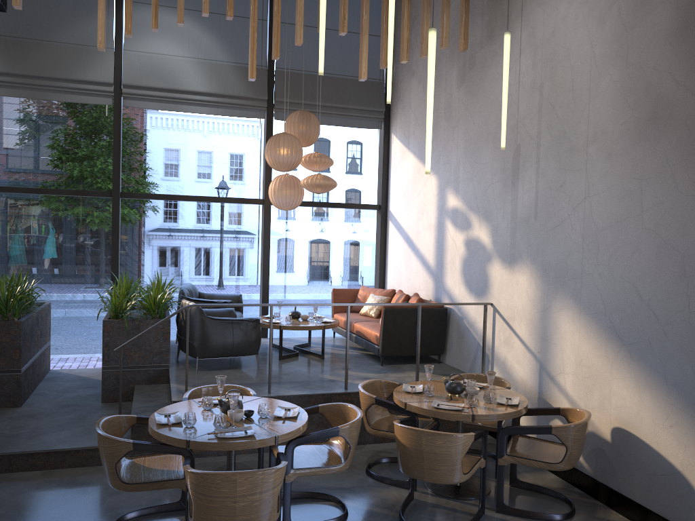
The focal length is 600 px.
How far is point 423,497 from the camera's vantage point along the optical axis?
476cm

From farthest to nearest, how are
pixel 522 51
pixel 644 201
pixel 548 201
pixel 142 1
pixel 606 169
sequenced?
pixel 142 1 → pixel 522 51 → pixel 548 201 → pixel 606 169 → pixel 644 201

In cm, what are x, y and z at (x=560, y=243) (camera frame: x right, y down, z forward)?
(189, -15, 532)

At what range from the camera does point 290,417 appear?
4.25 meters

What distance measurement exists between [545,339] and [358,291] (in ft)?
13.0

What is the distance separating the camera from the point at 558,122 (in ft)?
17.7

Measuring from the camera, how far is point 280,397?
5.67 meters

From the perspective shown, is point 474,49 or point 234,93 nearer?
point 474,49

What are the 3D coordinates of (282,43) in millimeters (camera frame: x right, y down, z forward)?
(-952, -3153, 8753)

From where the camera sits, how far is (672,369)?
4155 mm

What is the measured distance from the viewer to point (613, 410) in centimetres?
468

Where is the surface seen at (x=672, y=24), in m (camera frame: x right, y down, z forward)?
(2.27, -1.65, 4.21)

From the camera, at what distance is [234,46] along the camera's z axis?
855 cm

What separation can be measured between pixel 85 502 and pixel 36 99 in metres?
5.54

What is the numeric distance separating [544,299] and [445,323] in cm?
188

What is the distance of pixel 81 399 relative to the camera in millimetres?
6617

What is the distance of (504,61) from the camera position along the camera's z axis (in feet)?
17.2

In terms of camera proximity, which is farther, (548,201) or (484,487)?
(548,201)

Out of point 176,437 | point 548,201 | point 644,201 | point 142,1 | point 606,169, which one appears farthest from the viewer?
point 142,1

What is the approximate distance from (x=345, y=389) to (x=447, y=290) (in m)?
2.10

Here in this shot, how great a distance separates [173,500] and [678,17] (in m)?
5.05

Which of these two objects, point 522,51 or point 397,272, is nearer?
point 522,51

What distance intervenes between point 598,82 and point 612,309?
1.85 meters
